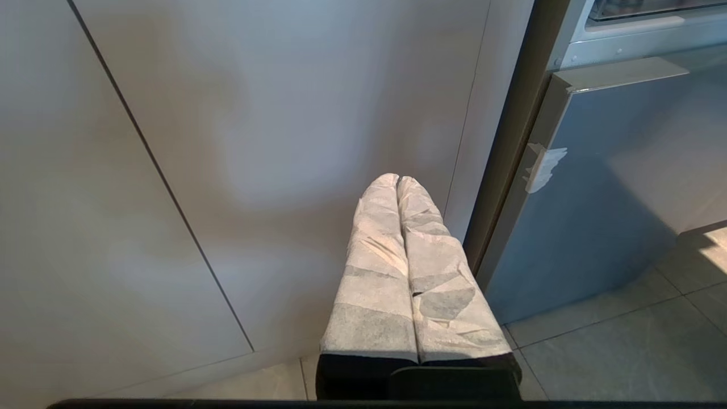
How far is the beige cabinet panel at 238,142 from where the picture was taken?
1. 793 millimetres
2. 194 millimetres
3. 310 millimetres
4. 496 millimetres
4
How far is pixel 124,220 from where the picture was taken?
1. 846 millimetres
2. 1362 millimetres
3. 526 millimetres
3
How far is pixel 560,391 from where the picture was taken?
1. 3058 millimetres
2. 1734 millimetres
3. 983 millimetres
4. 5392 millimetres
3
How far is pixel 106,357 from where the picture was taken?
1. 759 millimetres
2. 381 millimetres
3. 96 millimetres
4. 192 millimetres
1
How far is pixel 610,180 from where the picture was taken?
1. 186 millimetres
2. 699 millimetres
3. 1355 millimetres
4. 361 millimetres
2
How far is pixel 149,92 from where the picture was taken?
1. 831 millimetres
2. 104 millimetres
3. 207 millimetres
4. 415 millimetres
4
